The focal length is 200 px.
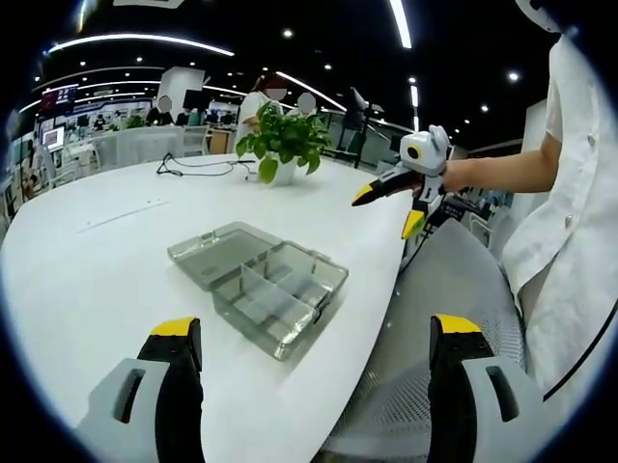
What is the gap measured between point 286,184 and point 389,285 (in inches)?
22.38

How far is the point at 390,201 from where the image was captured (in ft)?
3.286

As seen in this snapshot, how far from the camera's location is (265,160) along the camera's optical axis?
0.666 metres

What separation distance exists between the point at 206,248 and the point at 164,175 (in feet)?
1.932

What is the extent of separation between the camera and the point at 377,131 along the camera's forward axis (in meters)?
4.737

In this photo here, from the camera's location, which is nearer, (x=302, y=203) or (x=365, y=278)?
(x=365, y=278)

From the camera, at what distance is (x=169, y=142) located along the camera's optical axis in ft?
2.946

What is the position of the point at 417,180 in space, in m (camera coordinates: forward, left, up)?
(0.323, -0.186, 0.089)

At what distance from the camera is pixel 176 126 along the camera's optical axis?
2.958ft

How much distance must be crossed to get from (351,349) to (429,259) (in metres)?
0.237

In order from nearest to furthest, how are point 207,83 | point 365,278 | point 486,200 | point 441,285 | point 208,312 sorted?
point 208,312
point 441,285
point 365,278
point 486,200
point 207,83

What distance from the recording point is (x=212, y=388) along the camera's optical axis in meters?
0.134

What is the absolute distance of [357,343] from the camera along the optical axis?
22.9cm

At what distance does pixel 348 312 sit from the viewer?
0.912 feet

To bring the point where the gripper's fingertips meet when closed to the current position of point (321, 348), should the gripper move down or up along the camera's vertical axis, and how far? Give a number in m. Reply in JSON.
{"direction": "down", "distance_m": 0.082}

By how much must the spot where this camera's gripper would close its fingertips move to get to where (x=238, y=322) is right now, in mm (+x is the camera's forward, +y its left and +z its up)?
(84, 88, -44)

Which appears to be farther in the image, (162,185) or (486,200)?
(486,200)

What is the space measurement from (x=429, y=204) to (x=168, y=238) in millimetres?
465

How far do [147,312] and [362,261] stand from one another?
391 millimetres

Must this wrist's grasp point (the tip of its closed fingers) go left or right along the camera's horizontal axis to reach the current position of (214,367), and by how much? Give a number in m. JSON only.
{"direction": "left", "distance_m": 0.105}

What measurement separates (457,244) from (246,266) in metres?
0.342

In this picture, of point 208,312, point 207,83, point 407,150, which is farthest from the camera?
point 207,83

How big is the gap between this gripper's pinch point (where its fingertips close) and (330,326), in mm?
150

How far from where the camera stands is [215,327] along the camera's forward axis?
0.201 metres

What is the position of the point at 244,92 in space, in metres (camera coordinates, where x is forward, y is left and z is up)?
(4.153, 1.782, 3.587)

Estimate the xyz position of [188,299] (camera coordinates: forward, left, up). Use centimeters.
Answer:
(22.2, 16.6, -9.2)

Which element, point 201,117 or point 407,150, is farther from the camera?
point 201,117
